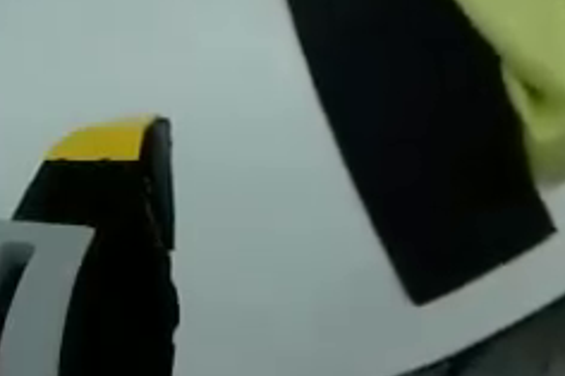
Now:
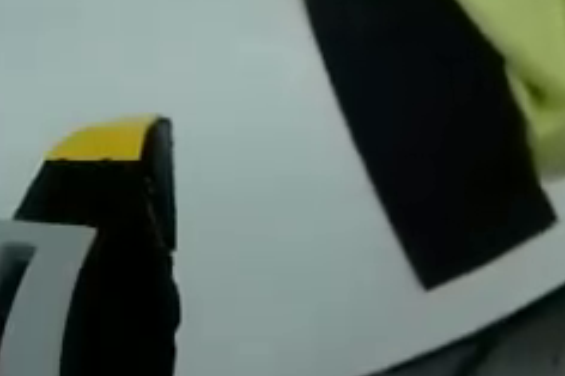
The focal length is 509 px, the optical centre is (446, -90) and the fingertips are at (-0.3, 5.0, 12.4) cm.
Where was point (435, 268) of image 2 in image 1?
[424, 282]
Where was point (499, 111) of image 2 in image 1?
[494, 113]
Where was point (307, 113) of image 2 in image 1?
[292, 111]
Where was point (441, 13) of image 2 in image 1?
[433, 3]
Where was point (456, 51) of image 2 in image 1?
[444, 36]
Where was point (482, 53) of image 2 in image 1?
[475, 48]
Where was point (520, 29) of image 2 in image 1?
[517, 23]
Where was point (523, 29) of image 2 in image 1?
[520, 23]
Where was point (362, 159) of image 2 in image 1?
[346, 163]
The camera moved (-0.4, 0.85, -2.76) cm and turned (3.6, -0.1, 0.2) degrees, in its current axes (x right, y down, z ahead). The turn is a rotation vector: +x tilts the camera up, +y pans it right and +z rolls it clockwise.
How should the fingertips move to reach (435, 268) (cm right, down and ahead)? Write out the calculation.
Match in image 1: (424, 282)
Lens distortion: too large to triangulate
Estimated depth ≈ 22.4 cm
Right of the camera ≈ -0.6 cm
Down from the camera ≈ 19.3 cm
Offset = (right, down, depth) − fingertips = (-0.6, 19.3, 22.4) − (-0.3, 5.0, 12.4) = (-0.3, 14.3, 10.0) cm
Is that point where the fingertips would close? no
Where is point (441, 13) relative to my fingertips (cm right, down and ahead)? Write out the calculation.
Match in image 1: (433, 3)
Lens distortion: small
With the camera's turn undone = (433, 3) rotated by (-3.6, 0.1, -0.2) degrees = (434, 37)
Disparity in y = 37 − 13 = 24 px
Pixels from centre = 37 − (-90) = 127 px
Depth = (focal length × move down − pixels from centre × move ahead) ÷ disparity = (509 × 0.85 − 127 × (-2.76)) ÷ 24 = (432.65 − (-350.52)) ÷ 24 = 783.17 ÷ 24 = 32.6 cm
Right of the camera = (x − centre x) × depth ÷ focal length = (441 − 446) × 32.6 ÷ 509 = -0.3 cm
Down from the camera = (y − centre y) × depth ÷ focal length = (13 − (-90)) × 32.6 ÷ 509 = 6.6 cm
Offset = (right, down, depth) − fingertips = (-0.3, 6.6, 32.6) − (-0.3, 5.0, 12.4) = (0.0, 1.6, 20.2) cm
Is that point where the fingertips would close? no
